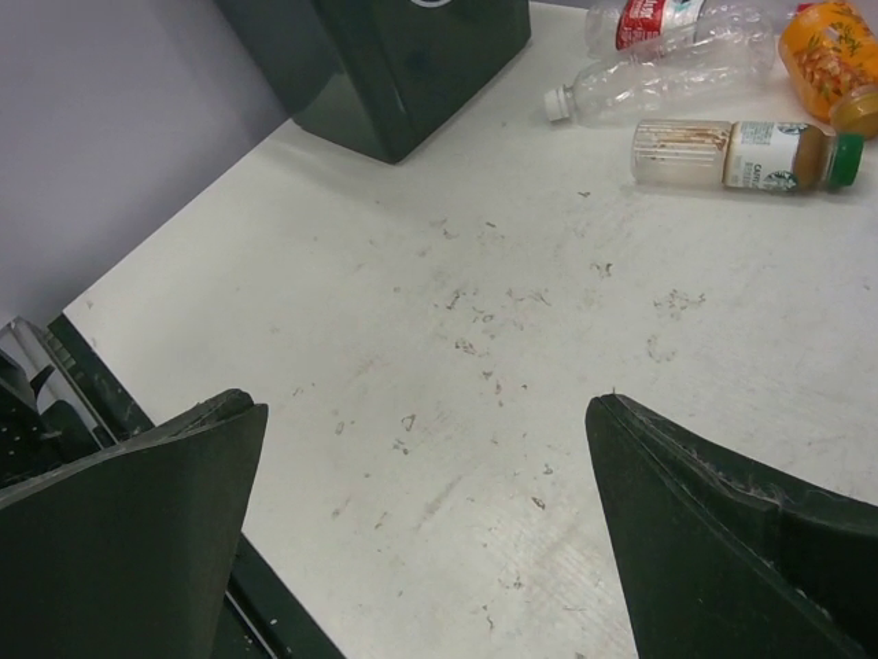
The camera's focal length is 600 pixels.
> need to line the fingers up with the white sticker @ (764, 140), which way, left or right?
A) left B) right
B
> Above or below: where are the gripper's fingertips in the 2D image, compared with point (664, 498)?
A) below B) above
B
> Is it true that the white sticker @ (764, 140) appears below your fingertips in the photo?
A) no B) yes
A
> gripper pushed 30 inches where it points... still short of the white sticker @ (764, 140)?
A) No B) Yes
A
